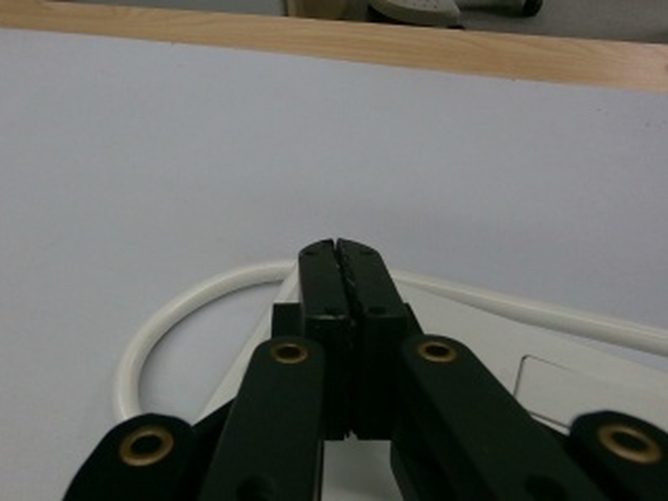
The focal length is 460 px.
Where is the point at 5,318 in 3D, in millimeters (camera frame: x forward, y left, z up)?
(146, 113, -23)

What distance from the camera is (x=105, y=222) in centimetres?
17.6

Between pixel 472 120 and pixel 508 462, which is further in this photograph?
pixel 472 120

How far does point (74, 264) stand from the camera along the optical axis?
16.2 cm

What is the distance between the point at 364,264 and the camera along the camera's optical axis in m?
0.094

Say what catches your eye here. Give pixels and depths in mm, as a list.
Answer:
- power strip (491, 349): 110 mm

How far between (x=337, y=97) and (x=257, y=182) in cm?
7.3

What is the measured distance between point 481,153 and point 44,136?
210 mm

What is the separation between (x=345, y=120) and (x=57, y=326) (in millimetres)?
151

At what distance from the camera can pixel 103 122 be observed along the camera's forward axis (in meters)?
0.224

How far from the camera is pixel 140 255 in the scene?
6.47 inches

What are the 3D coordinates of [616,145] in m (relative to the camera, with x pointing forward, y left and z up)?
(0.200, -0.118, 0.044)

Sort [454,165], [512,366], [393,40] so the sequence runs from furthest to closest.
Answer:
[393,40]
[454,165]
[512,366]

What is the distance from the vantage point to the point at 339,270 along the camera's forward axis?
9.5cm

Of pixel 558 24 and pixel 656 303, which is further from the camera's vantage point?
pixel 558 24

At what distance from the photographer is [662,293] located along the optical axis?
0.492 feet

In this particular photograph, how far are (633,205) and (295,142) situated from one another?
13.6cm

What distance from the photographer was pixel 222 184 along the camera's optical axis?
19.0 cm
